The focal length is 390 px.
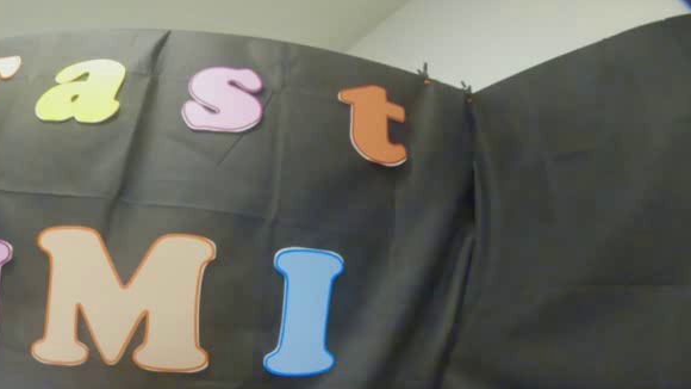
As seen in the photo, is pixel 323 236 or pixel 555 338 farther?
pixel 323 236

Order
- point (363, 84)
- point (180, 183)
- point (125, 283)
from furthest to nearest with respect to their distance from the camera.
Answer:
point (363, 84), point (180, 183), point (125, 283)

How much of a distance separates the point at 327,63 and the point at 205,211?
2.293ft

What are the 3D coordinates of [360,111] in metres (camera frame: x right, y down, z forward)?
(0.055, -0.280, 1.124)

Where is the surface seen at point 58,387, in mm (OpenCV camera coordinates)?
(-569, 424, 515)

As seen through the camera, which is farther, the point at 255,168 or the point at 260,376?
the point at 255,168

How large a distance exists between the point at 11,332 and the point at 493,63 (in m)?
1.72

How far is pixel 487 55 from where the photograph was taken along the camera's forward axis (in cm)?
133.4

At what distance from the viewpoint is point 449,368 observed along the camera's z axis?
2.891 feet

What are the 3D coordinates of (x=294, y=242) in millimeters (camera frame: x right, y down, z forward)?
(-116, 126, 870)

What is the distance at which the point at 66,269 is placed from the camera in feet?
2.04

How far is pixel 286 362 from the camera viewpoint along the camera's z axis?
2.469 feet

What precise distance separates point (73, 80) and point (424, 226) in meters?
1.03

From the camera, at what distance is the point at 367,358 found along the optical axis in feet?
2.71

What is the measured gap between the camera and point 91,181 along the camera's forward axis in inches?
28.34

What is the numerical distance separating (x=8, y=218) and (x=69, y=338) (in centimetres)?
34.2

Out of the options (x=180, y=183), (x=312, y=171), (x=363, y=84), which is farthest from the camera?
(x=363, y=84)

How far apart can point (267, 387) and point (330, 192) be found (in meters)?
0.55

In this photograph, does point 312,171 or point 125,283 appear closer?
point 125,283

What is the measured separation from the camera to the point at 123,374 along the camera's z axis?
59.2cm

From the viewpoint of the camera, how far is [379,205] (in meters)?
1.01

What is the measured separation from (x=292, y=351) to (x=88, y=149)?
717mm

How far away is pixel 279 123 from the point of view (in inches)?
39.24
